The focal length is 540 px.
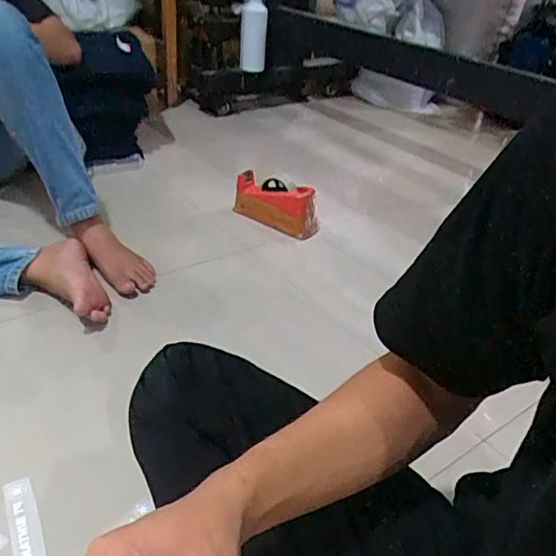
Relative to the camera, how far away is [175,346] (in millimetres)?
587

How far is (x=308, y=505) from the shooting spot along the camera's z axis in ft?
1.29

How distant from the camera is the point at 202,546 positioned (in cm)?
30.3

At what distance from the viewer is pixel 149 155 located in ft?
4.60

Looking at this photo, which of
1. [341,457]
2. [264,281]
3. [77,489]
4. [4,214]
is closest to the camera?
[341,457]

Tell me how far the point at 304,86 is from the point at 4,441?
1.61 m

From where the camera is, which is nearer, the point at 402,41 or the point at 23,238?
the point at 23,238

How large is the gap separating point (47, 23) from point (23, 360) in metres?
0.76

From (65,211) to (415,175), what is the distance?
1.38 metres

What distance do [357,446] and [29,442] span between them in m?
0.47

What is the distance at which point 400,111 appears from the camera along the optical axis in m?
1.94

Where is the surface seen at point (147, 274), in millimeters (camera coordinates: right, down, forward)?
(-243, -6, 1011)

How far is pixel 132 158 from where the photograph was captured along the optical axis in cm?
136.1

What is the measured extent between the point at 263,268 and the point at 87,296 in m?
0.35

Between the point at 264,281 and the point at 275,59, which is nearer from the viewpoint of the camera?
the point at 264,281

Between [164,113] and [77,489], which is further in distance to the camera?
[164,113]

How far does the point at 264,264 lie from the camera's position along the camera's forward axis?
1.10 metres

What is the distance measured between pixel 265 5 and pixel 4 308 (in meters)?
1.14

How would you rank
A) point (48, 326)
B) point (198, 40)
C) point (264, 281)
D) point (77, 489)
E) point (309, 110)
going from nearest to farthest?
1. point (77, 489)
2. point (48, 326)
3. point (264, 281)
4. point (198, 40)
5. point (309, 110)

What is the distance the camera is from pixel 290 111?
6.305ft

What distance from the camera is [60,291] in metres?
0.93

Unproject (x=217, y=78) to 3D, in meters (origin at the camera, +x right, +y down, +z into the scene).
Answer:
(-0.199, -0.661, 1.801)

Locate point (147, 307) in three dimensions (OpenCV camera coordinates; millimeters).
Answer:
(-229, 53, 957)
